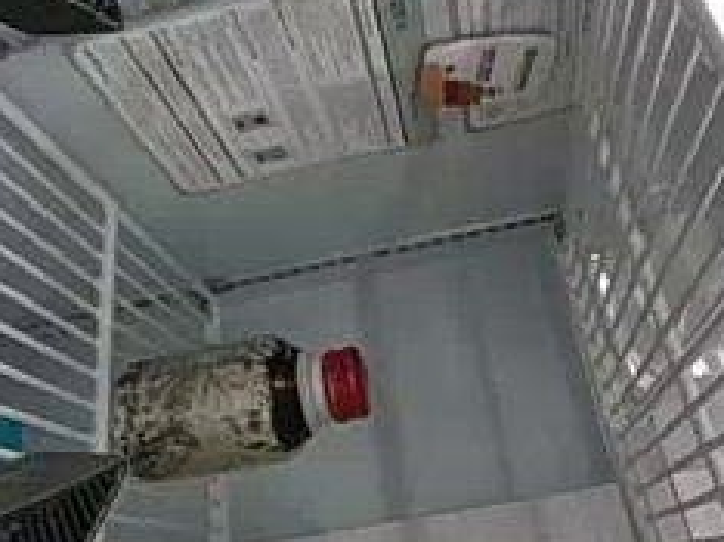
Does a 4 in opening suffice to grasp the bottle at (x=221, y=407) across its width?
Yep.
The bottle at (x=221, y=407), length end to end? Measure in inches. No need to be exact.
5 in.
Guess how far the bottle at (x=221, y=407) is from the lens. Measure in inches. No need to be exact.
13 in.
